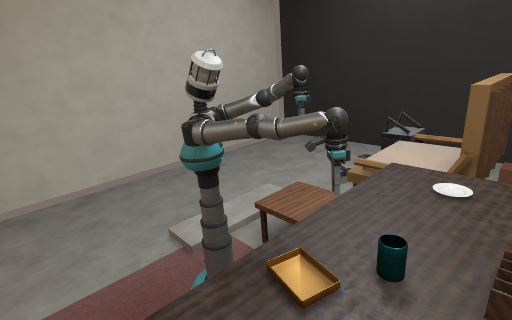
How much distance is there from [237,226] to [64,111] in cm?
295.4

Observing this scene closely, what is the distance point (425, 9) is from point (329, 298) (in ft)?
15.26

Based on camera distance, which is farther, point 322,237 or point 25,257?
point 25,257

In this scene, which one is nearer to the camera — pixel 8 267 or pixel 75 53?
pixel 8 267

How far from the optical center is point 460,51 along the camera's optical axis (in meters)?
3.88

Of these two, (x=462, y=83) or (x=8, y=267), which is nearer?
(x=8, y=267)

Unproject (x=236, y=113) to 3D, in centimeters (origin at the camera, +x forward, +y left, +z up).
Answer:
(142.6, 9.9, 23.7)

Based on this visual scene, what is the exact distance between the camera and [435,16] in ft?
13.05

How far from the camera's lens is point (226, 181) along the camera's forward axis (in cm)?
401.0

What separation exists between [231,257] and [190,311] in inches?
24.09

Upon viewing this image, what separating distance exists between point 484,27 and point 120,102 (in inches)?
202.37

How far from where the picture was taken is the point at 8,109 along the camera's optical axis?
342.9 centimetres

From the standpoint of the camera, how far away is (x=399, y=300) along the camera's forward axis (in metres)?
0.86

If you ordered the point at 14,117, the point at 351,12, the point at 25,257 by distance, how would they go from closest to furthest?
the point at 25,257 → the point at 14,117 → the point at 351,12

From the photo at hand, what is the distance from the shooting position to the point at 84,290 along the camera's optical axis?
2.13 meters

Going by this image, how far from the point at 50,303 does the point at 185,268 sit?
962mm

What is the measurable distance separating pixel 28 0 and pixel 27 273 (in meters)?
3.16

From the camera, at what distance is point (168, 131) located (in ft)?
16.04

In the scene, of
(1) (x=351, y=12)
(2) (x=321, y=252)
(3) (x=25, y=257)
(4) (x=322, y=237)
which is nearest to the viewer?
(2) (x=321, y=252)

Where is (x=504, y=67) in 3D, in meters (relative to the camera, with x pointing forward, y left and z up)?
(3.593, -3.186, 1.186)

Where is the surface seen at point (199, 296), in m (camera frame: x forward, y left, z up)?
(0.941, 0.190, -0.459)

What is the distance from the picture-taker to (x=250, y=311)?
2.845 feet

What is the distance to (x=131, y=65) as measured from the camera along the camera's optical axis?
14.073 feet
